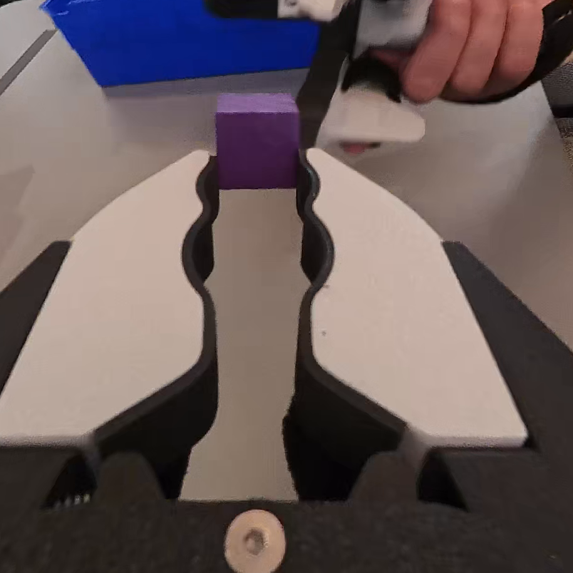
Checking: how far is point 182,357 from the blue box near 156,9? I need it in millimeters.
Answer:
453 mm
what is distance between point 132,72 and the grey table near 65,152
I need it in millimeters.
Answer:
115 mm
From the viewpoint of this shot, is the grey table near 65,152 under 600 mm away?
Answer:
Yes
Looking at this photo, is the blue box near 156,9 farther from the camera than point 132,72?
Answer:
No
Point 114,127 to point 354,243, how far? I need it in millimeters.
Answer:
448 mm
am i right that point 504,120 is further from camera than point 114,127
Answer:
No
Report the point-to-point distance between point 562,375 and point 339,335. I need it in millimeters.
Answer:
31 mm
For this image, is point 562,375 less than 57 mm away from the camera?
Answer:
No
